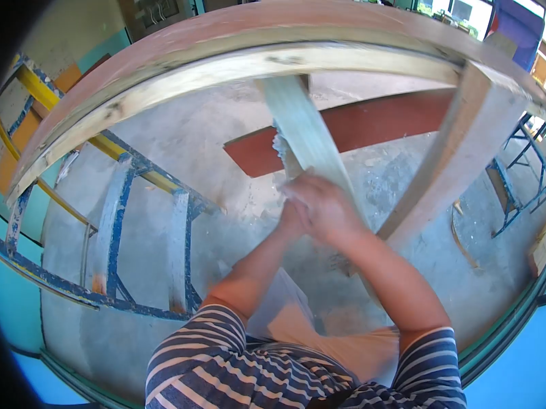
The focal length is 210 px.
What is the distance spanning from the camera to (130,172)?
1.738 feet

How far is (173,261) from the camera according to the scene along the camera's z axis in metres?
0.682

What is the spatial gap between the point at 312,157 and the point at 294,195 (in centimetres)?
16.5

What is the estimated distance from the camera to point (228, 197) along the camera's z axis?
1086 millimetres

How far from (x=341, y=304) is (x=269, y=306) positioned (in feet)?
1.244

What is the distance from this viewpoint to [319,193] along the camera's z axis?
0.272 meters

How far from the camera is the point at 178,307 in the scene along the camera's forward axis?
0.601m

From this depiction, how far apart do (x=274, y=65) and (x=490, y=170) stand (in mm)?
1420

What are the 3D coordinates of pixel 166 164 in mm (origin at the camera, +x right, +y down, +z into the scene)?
(-732, -271, 1274)

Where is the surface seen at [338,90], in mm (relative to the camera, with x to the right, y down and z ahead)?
(499, -918, 1428)

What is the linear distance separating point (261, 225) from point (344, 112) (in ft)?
2.187

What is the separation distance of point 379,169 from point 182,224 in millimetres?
1025

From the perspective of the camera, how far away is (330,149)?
0.360 meters

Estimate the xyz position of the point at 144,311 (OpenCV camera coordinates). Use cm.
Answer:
(-36.2, 28.6, 44.1)

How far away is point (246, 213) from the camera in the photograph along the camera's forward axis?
1.042 metres

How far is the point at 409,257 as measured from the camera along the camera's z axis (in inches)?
32.68

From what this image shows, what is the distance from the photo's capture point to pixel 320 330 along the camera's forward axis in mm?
713
